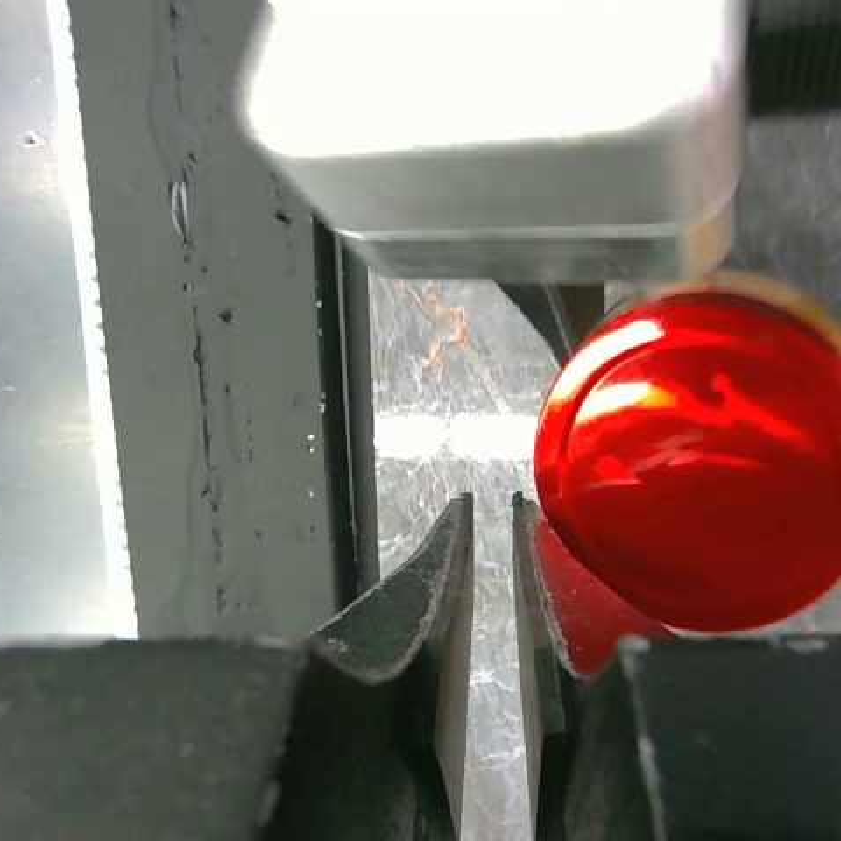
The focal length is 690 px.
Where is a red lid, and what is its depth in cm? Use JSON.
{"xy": [710, 451], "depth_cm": 12.3}
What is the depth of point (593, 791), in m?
0.06
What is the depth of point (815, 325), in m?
0.12
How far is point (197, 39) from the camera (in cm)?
28.4
